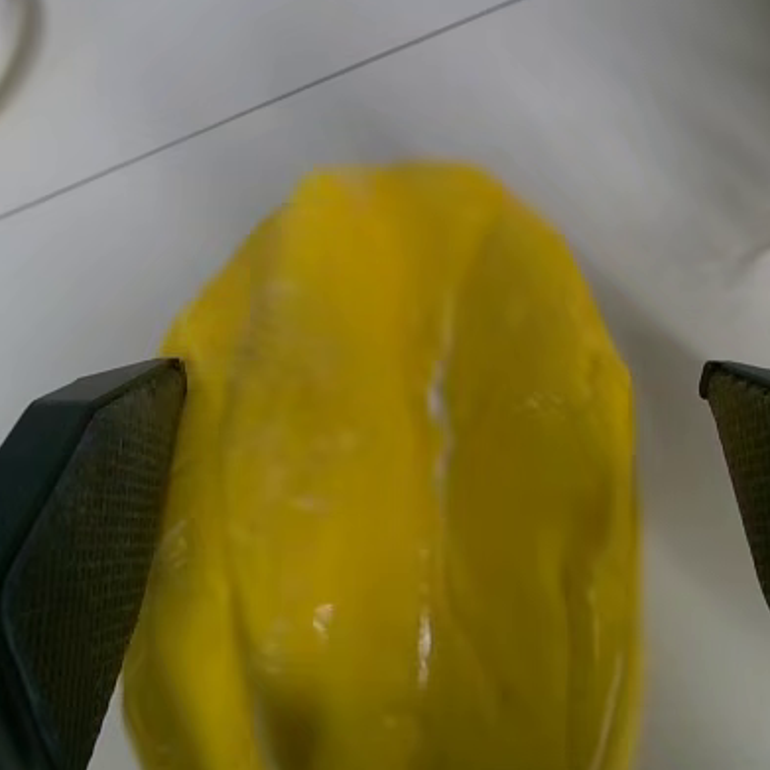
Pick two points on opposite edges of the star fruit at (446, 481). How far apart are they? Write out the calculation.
Physical size ~ 5.5 cm
Edge pixels: (172, 481), (637, 481)
Size in the image = 637 - 172 = 465 px
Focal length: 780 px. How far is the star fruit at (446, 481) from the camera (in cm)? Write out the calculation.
Distance = focal length * physical size / size in the image = 780 * 5.5 / 465 = 9.2 cm
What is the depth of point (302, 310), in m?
0.099
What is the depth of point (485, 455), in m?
0.090
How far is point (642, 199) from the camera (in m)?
0.154
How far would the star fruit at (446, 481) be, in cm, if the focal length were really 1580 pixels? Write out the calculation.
Distance = focal length * physical size / size in the image = 1580 * 5.5 / 465 = 18.7 cm
